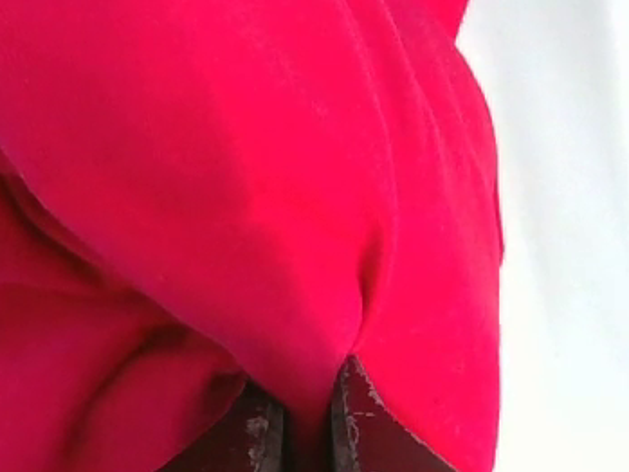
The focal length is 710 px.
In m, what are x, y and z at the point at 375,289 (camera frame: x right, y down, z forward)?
(0.012, 0.010, 0.137)

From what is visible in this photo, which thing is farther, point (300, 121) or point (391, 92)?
point (391, 92)

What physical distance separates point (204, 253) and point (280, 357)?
0.068 ft

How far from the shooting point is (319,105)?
13.2 cm

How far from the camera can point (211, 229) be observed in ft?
0.365

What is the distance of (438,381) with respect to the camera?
0.539 feet

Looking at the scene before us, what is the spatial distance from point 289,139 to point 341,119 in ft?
0.056

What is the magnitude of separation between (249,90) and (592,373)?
271mm

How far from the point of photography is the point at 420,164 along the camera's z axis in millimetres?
166

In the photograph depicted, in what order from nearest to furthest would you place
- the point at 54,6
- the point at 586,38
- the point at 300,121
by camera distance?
the point at 54,6, the point at 300,121, the point at 586,38

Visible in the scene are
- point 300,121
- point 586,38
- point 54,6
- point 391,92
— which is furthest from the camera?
point 586,38

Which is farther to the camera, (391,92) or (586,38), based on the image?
(586,38)

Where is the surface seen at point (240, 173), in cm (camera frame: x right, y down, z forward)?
(-1.2, -1.0, 11.3)

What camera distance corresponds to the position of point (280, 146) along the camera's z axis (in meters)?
0.121

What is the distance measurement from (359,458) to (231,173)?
0.049 m

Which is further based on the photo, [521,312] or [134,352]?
[521,312]

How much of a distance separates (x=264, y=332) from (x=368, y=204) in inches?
1.48

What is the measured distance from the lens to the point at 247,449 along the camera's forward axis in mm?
90

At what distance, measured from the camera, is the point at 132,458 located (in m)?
0.120

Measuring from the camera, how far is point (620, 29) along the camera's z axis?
31.3cm

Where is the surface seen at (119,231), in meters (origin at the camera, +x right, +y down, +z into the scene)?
(-0.030, -0.001, 0.108)

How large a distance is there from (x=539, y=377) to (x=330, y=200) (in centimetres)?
22.3

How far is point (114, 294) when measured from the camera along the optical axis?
12.2cm
